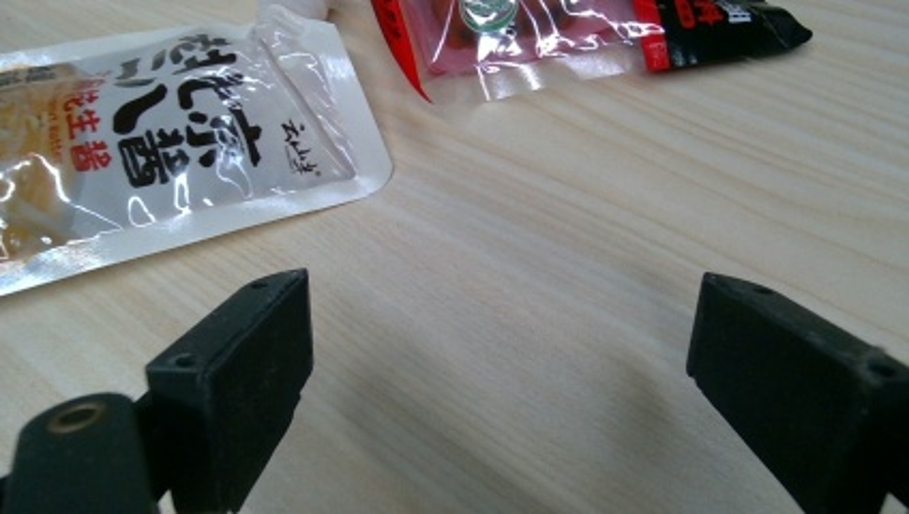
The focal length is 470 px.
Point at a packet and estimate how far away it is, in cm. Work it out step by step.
Pixel: (487, 48)
Opposite edges: (393, 51), (781, 51)
Size in the image = 781 − 393 = 388 px
Actual size ≈ 13.3 cm
Distance from the camera = focal length × actual size ÷ size in the image = 470 × 13.3 ÷ 388 = 16.1 cm
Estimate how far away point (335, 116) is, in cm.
14.2
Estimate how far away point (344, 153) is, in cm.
13.9
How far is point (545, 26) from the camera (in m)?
0.16
